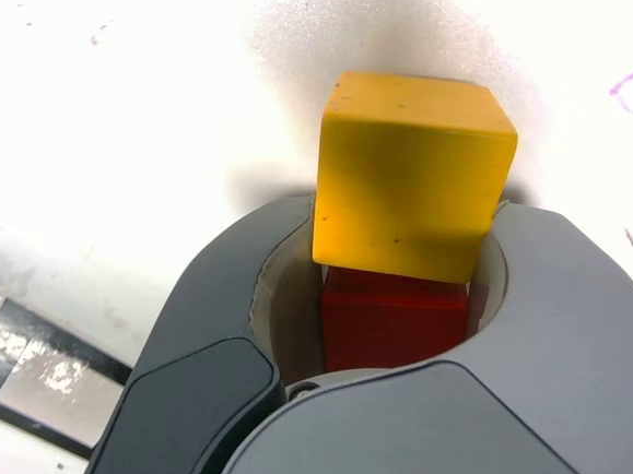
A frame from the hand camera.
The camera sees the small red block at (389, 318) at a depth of 11.2 centimetres.
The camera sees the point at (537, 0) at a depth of 11.1 centimetres.
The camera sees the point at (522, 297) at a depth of 7.3 centimetres.
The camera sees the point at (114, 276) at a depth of 18.0 centimetres.
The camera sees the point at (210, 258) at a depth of 9.7 centimetres.
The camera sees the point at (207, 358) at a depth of 7.3 centimetres.
